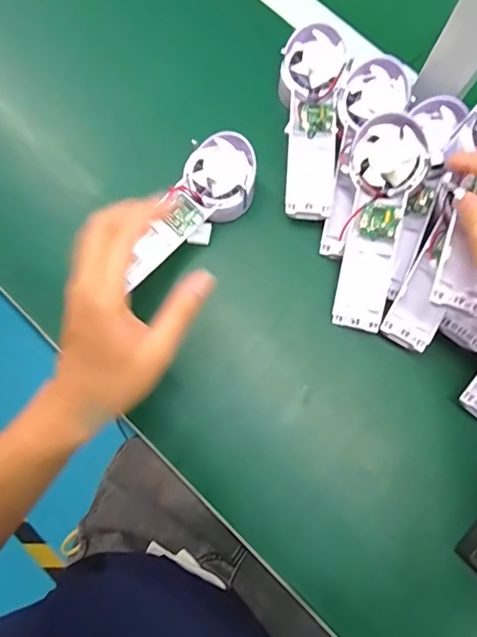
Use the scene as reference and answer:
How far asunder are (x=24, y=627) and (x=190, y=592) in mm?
186

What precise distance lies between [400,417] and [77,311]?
28.9cm

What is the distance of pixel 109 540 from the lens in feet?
1.68

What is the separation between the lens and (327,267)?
0.42 meters

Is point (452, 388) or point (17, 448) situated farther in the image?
point (452, 388)

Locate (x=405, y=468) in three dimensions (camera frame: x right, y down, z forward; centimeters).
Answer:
(15.0, 13.4, 39.9)

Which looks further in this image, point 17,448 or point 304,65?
point 304,65

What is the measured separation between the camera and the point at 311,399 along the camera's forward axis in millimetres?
404

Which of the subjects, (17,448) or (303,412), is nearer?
(17,448)

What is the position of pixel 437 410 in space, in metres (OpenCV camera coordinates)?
(0.176, 0.081, 0.396)

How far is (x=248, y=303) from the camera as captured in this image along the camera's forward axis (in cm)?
41.9

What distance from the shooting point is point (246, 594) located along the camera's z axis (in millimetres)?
464

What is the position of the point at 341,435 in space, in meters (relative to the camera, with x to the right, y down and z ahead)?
(0.093, 0.105, 0.404)

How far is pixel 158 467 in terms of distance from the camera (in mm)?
544

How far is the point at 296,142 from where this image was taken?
0.41m

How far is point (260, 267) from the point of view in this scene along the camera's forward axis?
1.382 ft

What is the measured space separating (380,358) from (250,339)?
0.389 ft

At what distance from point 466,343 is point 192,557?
357mm

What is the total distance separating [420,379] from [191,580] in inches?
12.38

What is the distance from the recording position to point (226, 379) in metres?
0.41

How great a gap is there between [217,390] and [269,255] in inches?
5.29
